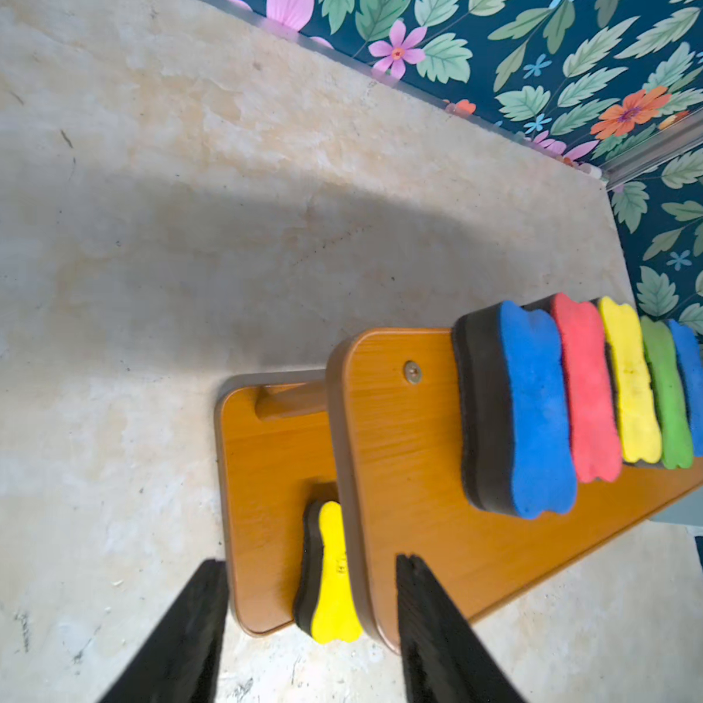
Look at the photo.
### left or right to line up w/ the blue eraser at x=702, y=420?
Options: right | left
right

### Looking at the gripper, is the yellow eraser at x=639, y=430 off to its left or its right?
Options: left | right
right

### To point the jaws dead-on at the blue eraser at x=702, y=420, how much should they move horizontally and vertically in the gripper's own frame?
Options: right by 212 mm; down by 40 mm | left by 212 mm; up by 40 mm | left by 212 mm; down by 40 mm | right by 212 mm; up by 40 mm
right by 212 mm; down by 40 mm

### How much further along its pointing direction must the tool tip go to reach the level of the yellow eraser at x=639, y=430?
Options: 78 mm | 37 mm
78 mm

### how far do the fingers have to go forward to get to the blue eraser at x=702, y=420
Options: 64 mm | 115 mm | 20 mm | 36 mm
115 mm

